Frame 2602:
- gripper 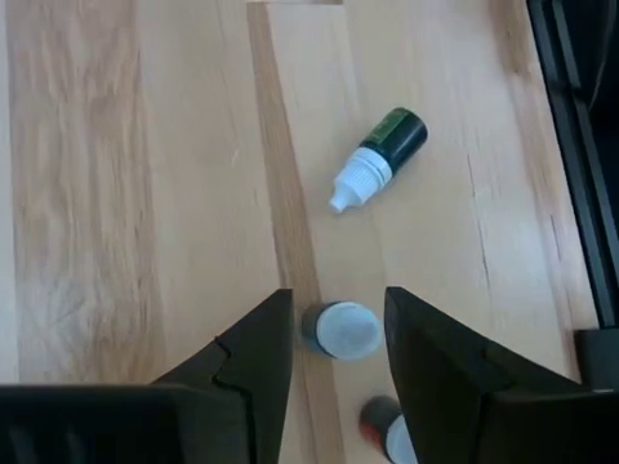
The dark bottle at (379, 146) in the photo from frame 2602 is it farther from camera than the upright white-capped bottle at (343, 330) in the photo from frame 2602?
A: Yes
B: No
A: Yes
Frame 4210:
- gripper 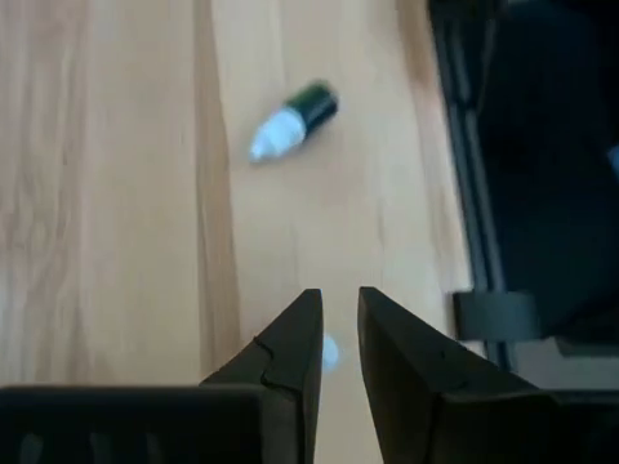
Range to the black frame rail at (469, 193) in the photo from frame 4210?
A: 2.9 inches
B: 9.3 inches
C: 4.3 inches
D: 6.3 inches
B: 9.3 inches
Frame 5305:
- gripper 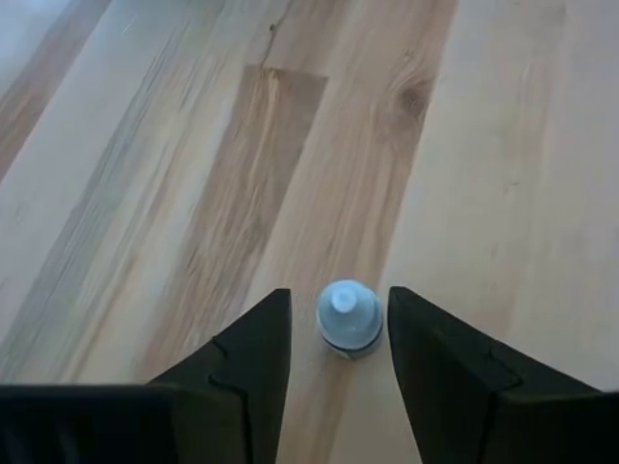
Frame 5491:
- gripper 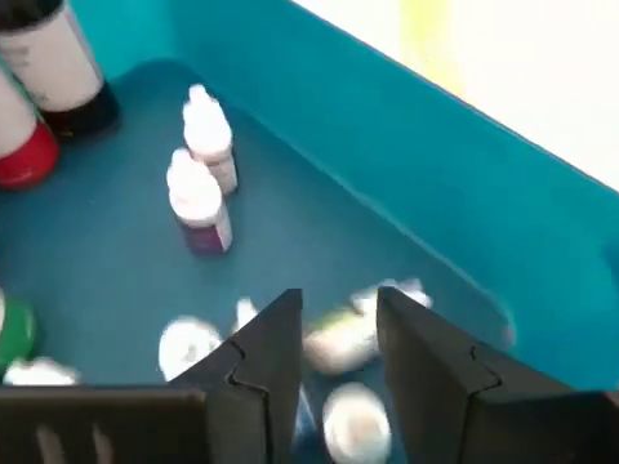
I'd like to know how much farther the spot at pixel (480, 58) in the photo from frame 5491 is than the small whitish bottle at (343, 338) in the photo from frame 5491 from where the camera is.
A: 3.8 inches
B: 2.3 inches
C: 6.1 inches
A: 3.8 inches
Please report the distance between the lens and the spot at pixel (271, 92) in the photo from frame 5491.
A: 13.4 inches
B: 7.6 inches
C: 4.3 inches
B: 7.6 inches
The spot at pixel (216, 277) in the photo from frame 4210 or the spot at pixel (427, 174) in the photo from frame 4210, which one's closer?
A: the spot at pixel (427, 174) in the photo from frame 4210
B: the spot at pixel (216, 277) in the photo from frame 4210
B: the spot at pixel (216, 277) in the photo from frame 4210
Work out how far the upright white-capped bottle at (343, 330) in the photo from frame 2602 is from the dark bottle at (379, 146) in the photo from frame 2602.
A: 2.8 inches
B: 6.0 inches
A: 2.8 inches
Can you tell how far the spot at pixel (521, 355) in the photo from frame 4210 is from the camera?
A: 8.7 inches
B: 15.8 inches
A: 8.7 inches
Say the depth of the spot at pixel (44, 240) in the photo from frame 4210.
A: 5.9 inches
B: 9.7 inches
A: 5.9 inches
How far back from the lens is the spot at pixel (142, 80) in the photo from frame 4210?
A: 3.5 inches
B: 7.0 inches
B: 7.0 inches
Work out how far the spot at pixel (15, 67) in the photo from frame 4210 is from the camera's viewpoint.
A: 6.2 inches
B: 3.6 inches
A: 6.2 inches
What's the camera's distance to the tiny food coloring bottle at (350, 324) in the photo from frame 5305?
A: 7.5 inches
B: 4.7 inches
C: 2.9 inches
B: 4.7 inches
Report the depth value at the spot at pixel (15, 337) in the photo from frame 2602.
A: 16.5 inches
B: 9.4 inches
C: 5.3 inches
C: 5.3 inches
